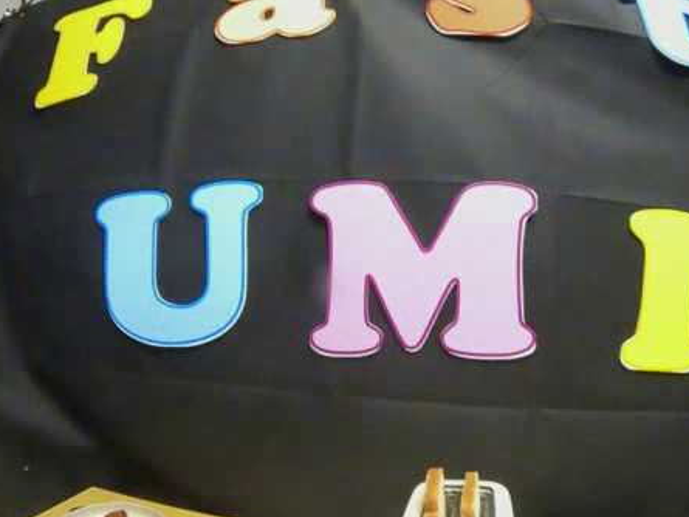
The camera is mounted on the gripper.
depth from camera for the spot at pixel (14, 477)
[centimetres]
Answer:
89 centimetres or so.
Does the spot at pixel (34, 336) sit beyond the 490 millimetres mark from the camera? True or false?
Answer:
True
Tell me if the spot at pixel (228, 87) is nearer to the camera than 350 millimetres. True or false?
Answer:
False
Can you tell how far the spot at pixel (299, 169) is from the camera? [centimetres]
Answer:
That's 82 centimetres.
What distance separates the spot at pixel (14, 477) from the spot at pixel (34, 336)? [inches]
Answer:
Just about 16 inches.
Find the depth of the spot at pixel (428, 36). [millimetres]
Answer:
About 821 millimetres from the camera.
